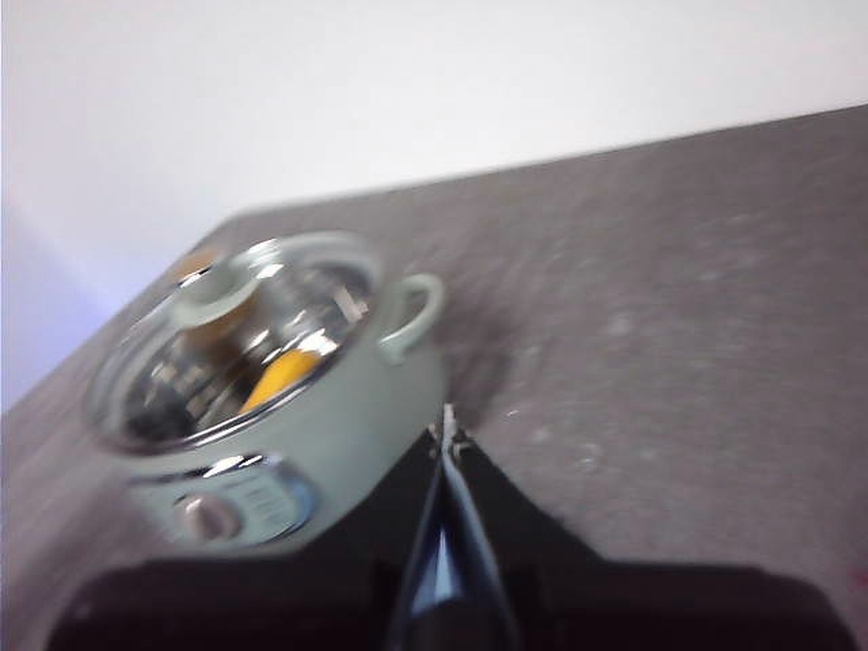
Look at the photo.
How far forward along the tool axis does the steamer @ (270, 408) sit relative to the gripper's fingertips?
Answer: 20.4 cm
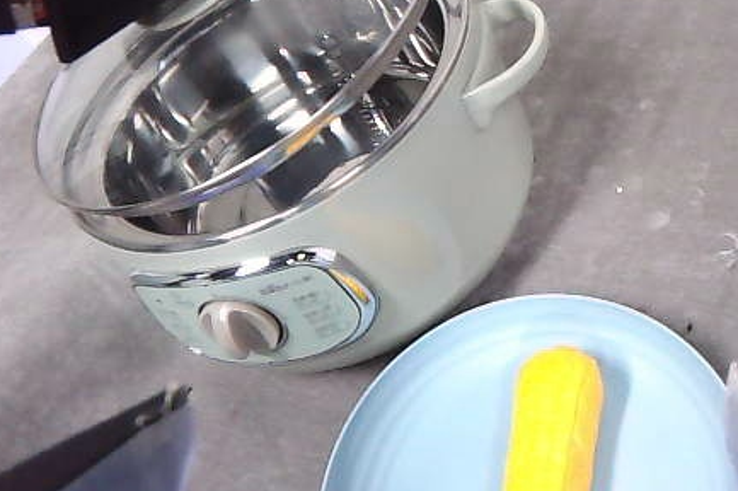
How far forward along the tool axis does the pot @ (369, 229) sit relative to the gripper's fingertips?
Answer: 22.2 cm
